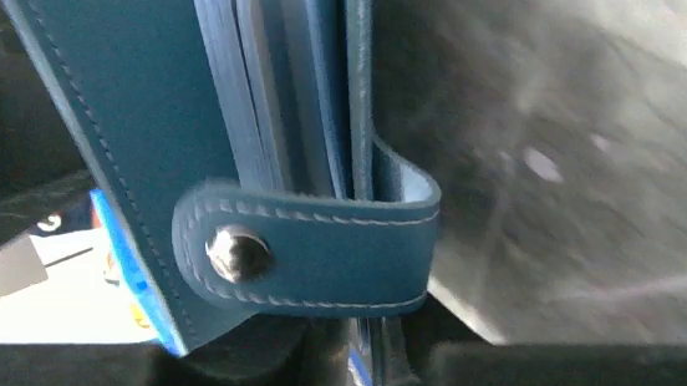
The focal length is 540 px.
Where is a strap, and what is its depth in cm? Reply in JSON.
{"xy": [350, 248], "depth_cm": 8.4}
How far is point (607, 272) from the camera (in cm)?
9.3
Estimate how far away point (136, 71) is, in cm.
9.8
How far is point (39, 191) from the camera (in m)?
0.120
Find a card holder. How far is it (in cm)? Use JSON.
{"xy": [101, 8], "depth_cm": 9.4}
